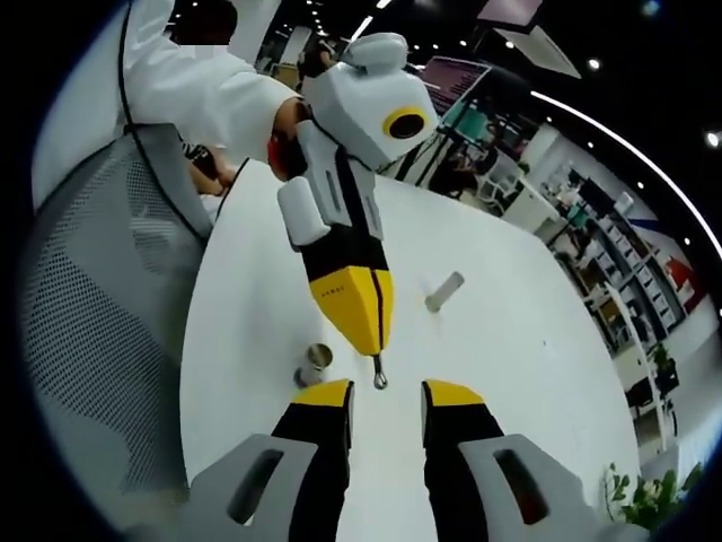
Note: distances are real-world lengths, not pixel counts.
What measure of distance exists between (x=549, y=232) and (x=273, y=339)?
13.579 feet

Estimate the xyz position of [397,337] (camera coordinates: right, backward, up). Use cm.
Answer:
(2.6, -27.7, -7.1)

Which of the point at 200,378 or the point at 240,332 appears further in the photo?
the point at 240,332

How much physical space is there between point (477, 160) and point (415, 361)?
236.0 centimetres

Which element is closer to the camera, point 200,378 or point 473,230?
point 200,378

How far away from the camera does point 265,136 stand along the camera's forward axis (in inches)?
5.65

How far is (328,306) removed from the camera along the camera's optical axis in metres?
0.115

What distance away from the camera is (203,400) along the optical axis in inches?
5.74

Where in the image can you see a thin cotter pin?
[380,376]

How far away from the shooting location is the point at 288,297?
252mm

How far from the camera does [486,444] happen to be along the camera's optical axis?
0.053m

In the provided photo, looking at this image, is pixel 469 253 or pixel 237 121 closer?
pixel 237 121

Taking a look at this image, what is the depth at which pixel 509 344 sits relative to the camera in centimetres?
34.9

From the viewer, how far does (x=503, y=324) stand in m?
0.379

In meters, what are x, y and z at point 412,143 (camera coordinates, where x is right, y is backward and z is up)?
(0.024, -0.143, 0.089)

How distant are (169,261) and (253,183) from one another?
0.706ft

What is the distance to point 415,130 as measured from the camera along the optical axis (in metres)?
0.129

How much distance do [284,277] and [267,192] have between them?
18.1 cm
